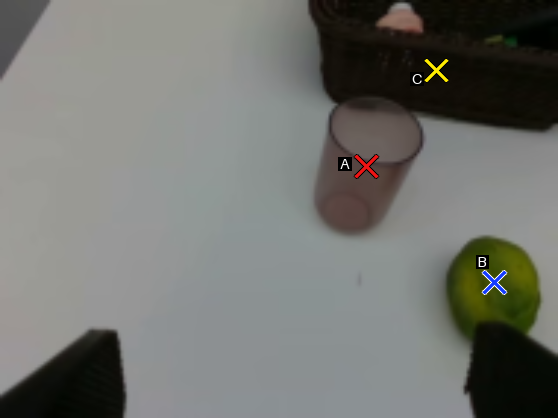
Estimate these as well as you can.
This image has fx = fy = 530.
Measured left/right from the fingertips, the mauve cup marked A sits 5.4 centimetres right.
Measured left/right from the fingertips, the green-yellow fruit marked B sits 14.1 centimetres right.
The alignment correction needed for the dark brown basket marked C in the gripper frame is 13.5 centimetres right and 0.6 centimetres up.
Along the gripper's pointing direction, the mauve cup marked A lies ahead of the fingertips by 23.7 centimetres.
